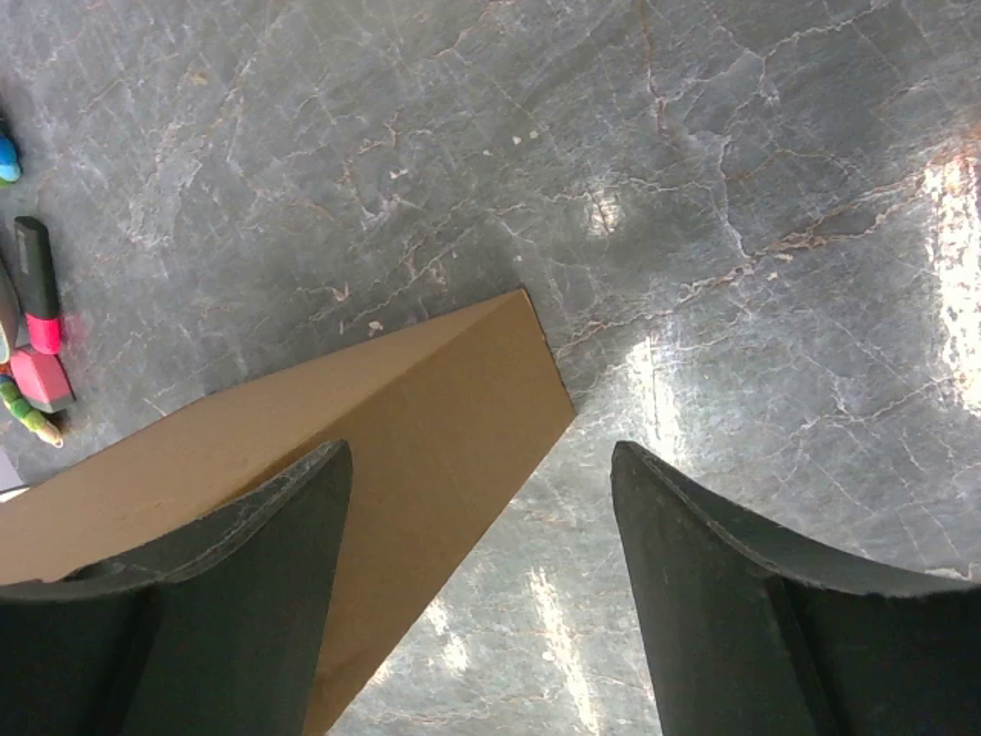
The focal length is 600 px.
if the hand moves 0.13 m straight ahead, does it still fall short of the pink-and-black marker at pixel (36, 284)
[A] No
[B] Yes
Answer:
B
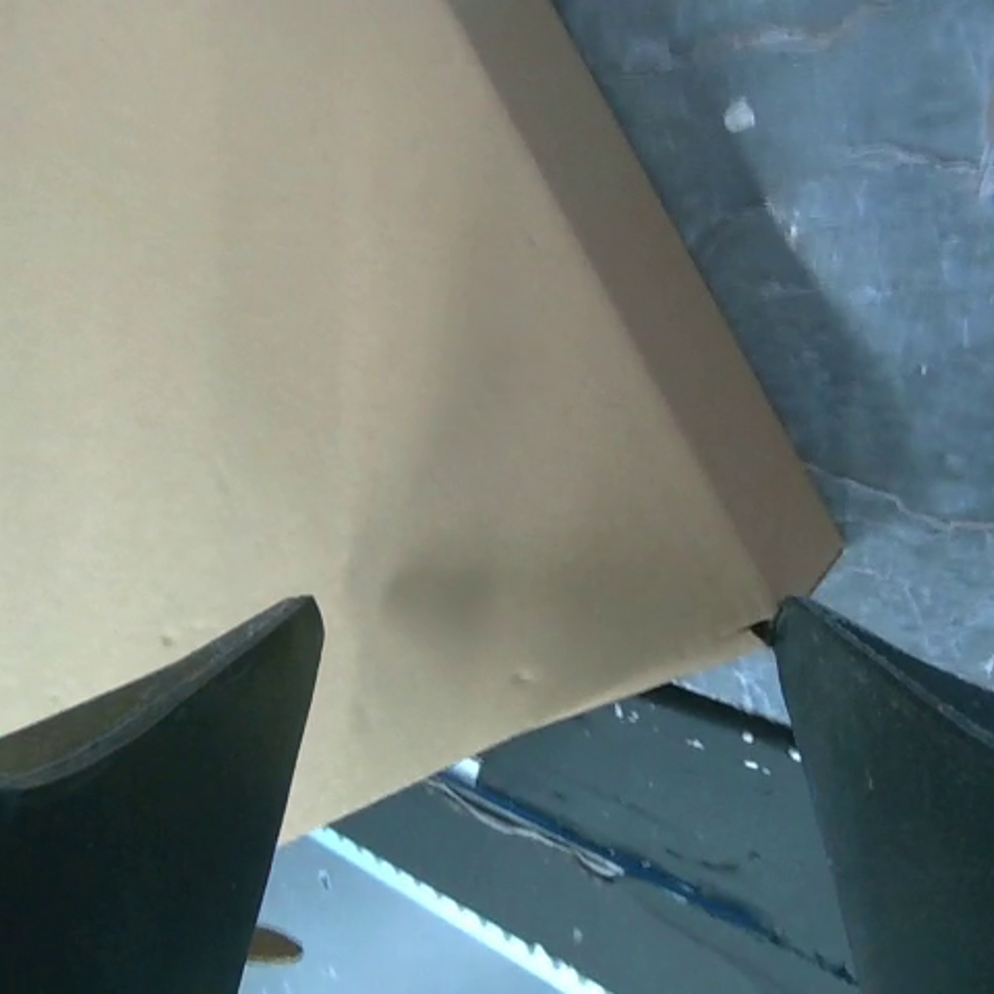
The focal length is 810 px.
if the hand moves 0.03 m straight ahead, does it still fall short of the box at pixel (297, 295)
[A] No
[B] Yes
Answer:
B
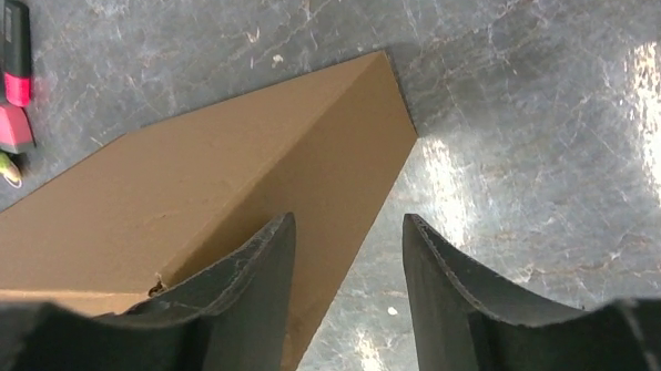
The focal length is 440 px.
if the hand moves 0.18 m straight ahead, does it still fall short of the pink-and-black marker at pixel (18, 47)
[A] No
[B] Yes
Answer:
B
